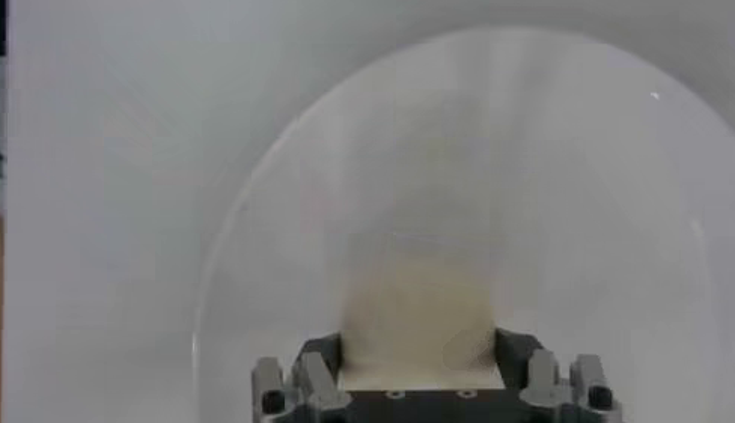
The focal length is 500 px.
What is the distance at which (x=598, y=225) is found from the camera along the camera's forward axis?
261mm

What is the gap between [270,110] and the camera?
250 mm

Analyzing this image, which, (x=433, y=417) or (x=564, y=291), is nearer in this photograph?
(x=433, y=417)

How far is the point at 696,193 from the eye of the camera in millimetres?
262

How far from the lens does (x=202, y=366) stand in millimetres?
242

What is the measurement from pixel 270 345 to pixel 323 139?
104 millimetres

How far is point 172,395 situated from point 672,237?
0.898 feet

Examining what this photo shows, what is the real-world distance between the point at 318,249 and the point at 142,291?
8.6 centimetres

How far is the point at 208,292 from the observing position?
0.798 feet

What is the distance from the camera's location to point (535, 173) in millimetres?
257

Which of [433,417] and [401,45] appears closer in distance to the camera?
[433,417]

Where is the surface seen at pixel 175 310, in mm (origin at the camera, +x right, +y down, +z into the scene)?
(-92, 48, 245)

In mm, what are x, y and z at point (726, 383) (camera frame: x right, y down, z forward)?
(206, 98, 268)

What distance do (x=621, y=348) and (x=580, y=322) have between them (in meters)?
0.029

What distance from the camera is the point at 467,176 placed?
0.255 m

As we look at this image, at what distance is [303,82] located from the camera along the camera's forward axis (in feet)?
0.825

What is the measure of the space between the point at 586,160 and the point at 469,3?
4.02 inches

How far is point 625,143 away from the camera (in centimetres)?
25.7

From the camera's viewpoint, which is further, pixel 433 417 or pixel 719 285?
pixel 719 285

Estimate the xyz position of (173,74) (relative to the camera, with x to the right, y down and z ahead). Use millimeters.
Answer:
(-92, -65, 246)

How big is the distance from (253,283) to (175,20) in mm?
132
